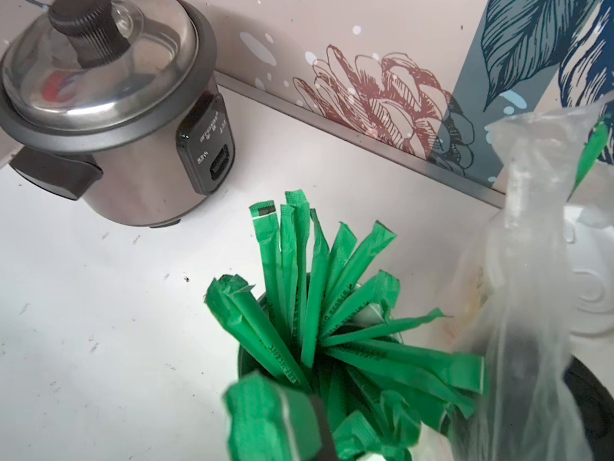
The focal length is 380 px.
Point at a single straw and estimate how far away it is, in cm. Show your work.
Position in the image: (263, 420)
Opposite edges: (231, 425), (316, 415)
Size in the image = sqrt((316 - 231)^2 + (425 - 415)^2) = 86 px
Real size ≈ 1.9 cm
Distance = focal length * real size / size in the image = 380 * 1.9 / 86 = 8.4 cm
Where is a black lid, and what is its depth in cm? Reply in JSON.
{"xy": [599, 427], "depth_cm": 18.3}
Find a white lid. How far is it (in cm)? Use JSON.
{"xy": [604, 278], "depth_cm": 21.9}
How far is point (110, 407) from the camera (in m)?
0.361
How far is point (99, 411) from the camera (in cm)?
35.9
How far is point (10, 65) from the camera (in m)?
0.329
